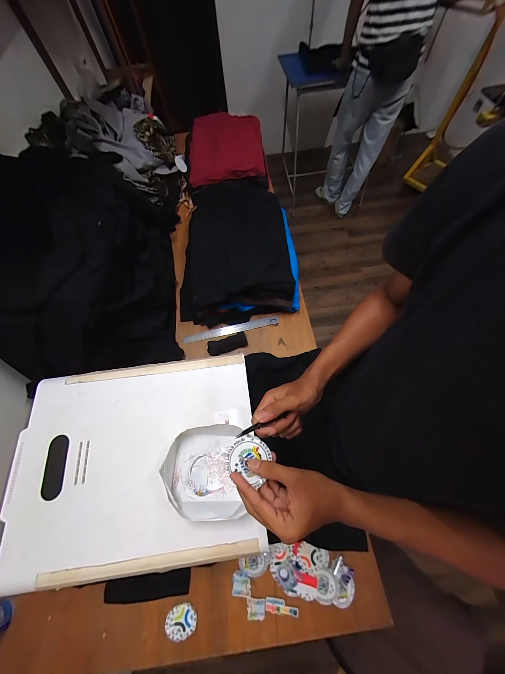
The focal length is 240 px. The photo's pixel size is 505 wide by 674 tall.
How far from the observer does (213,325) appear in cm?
81.3

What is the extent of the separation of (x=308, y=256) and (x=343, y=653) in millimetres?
2012

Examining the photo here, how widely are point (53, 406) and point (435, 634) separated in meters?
1.120

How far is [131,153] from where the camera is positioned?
2.995 ft

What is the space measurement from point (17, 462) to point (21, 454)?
0.016 meters

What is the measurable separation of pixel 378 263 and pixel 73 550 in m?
2.191

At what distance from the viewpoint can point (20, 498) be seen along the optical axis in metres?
0.474

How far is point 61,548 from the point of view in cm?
43.4

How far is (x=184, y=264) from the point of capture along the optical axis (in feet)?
3.034

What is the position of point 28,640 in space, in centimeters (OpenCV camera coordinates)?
(-49.9, 67.8, 51.2)

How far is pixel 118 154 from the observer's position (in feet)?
2.918

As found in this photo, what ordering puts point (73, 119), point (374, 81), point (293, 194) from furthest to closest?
point (293, 194) → point (374, 81) → point (73, 119)

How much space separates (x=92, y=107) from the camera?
989 mm

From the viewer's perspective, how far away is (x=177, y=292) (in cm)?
89.6

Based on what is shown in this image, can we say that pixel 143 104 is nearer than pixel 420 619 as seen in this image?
No

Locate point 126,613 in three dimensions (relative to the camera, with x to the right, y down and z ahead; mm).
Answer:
(-286, 632, 523)

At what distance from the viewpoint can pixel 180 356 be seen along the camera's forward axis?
764 mm

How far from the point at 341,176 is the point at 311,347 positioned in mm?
1929

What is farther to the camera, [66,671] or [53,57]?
[53,57]

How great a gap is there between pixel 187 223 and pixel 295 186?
1505 millimetres

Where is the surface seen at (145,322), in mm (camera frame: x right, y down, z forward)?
(-310, -41, 699)

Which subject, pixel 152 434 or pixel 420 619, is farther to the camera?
pixel 420 619

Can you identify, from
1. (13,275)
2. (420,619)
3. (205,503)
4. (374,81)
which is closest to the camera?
(205,503)
